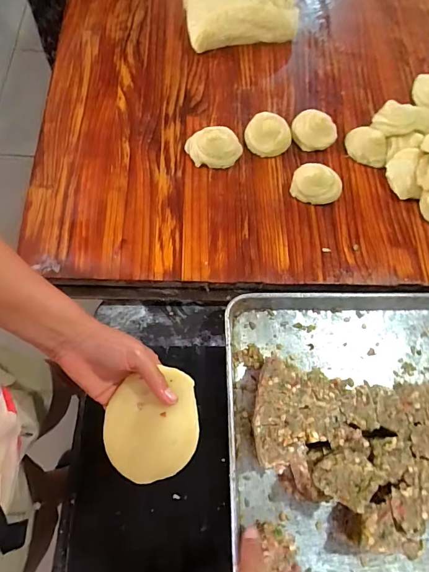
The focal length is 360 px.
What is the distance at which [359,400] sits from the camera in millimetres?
491

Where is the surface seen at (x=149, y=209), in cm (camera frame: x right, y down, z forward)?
(-10.8, -12.6, 60.0)

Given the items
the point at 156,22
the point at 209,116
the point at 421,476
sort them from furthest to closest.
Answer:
the point at 156,22 > the point at 209,116 > the point at 421,476

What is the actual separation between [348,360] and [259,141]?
392 mm

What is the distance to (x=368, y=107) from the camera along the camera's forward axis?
0.692 meters

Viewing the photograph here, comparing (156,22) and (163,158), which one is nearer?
(163,158)

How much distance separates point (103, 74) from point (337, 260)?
0.569 m

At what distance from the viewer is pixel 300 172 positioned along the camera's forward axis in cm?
61.6

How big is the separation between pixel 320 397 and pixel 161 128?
52.1cm

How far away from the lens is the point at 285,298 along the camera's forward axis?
0.549m

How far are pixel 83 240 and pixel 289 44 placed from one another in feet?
1.895

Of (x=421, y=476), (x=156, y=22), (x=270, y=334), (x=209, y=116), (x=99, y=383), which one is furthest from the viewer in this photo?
(x=156, y=22)

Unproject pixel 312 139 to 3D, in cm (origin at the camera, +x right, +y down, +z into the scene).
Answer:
(17.4, -26.0, 64.7)

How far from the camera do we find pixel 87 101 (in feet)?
2.191

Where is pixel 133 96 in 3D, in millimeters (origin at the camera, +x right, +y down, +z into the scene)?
(-150, -352, 677)

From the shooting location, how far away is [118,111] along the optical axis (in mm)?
656

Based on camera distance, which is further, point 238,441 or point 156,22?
point 156,22

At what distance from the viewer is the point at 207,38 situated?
70.8 centimetres

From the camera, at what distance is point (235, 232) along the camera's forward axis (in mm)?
592

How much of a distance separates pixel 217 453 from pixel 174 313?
217 millimetres

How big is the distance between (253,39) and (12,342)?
73.7cm

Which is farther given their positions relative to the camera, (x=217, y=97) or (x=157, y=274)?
(x=217, y=97)

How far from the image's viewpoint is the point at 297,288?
565mm
